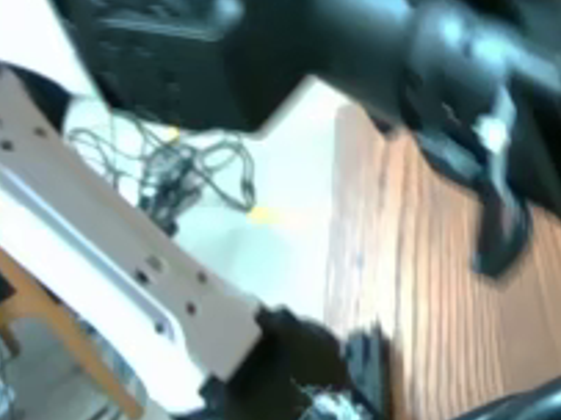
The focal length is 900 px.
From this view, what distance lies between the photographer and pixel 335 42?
233 mm

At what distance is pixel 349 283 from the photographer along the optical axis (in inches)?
30.71

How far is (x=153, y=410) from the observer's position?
95.13 inches

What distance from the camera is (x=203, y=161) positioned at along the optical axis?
3332mm

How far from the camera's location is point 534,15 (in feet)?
0.591

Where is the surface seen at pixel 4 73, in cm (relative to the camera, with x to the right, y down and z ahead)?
(-13.2, -6.8, 46.1)

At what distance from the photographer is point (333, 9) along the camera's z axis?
0.230 metres

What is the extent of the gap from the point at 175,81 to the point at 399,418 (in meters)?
0.429

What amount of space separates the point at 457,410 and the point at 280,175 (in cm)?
246.7

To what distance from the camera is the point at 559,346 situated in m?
0.611

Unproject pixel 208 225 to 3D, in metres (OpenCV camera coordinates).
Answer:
(-0.218, 0.044, 3.031)

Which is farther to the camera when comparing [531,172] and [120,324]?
[120,324]

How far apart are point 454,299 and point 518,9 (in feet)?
1.746

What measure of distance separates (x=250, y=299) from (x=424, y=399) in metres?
0.199

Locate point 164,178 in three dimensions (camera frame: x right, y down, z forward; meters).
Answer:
(-0.387, -0.118, 3.252)

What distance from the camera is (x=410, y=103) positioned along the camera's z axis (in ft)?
0.705

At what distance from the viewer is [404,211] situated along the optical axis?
82.5cm

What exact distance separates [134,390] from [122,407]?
7.0cm
